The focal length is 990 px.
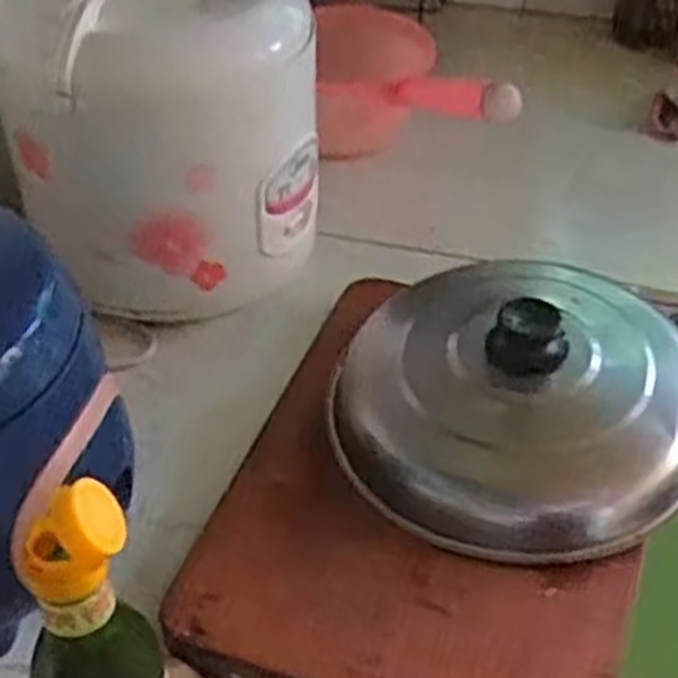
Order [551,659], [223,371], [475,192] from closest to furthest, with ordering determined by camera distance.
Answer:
[551,659] → [223,371] → [475,192]

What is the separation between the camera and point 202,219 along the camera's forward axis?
2.577ft

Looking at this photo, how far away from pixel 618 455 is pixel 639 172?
25.22 inches

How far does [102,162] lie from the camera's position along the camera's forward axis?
739 millimetres

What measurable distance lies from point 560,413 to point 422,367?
0.101 metres

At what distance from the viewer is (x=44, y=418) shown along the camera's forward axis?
561 mm

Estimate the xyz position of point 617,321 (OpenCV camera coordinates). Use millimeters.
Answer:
(204, -13, 737)

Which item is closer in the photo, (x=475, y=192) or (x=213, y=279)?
(x=213, y=279)

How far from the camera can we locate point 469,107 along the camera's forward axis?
0.984m

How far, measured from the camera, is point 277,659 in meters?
0.576

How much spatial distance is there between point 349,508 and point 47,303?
0.237m

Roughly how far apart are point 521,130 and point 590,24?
0.499m

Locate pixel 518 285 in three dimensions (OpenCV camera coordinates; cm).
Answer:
(13.8, -4.1, 77.2)

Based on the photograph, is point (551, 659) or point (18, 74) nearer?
point (551, 659)

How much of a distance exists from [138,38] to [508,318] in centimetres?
33.4

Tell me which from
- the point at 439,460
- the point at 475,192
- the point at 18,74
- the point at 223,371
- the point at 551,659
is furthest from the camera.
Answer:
the point at 475,192

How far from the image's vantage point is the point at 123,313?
2.701ft

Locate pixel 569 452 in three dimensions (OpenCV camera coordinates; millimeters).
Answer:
(150, 74, 646)

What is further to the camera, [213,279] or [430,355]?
[213,279]

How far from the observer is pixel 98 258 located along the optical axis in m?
0.798

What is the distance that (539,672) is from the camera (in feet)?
1.899

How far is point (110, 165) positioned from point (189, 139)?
63 millimetres

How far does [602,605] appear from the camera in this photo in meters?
0.613
